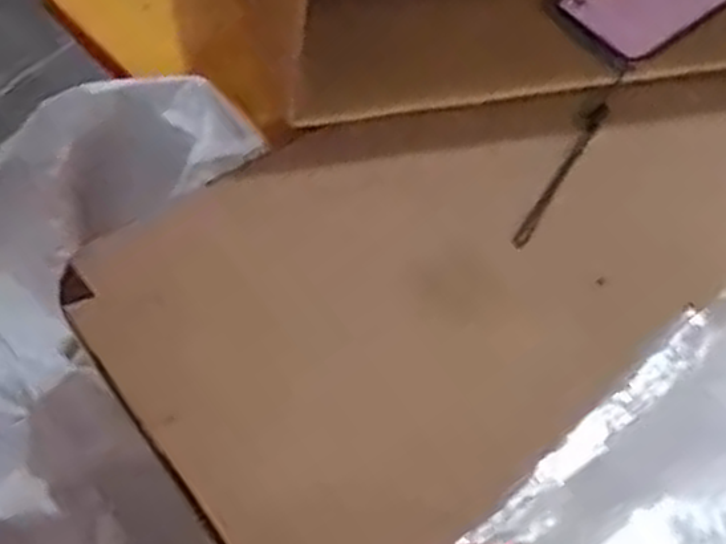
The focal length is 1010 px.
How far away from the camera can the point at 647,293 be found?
659 millimetres

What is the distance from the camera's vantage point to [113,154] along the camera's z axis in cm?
71.0

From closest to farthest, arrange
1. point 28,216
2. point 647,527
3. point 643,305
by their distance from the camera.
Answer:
point 647,527, point 643,305, point 28,216

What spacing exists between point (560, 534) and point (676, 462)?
7.6 cm

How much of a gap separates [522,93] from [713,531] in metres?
0.317

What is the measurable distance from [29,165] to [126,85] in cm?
9.5

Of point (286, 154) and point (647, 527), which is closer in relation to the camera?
point (647, 527)

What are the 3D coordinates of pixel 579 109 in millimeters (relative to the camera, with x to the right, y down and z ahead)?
(149, -114, 721)

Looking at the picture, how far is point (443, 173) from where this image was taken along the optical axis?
26.28 inches

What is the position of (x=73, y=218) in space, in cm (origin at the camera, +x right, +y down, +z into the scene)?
(-21.7, -4.0, 73.7)

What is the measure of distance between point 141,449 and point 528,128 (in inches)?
13.39

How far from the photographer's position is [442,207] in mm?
644

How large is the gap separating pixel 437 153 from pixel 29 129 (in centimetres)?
28.6

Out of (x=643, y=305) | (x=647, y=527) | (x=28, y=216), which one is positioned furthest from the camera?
(x=28, y=216)

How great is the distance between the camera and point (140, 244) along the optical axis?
0.592 metres

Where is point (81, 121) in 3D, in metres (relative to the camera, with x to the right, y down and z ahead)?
(-0.199, -0.107, 0.694)

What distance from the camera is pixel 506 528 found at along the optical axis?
53.0 cm

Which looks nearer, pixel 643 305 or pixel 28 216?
pixel 643 305

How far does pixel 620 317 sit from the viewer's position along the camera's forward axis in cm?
64.4

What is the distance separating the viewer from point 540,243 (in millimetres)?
652

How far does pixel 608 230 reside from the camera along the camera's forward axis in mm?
675

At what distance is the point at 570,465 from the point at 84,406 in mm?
312
